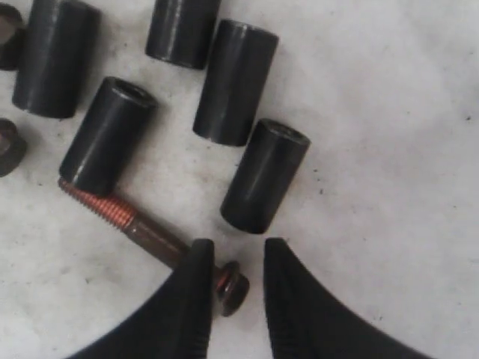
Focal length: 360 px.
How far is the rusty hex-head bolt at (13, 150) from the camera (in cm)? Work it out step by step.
Real size ≈ 1.6 cm
Endpoints: (13, 123), (13, 170)
Size in pixels = 170 - 123 = 47 px
Depth = focal length × real size / size in pixels = 360 × 1.6 / 47 = 12.3 cm
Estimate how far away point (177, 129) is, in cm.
12.3
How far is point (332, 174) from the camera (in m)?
0.127
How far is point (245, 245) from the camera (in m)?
0.135
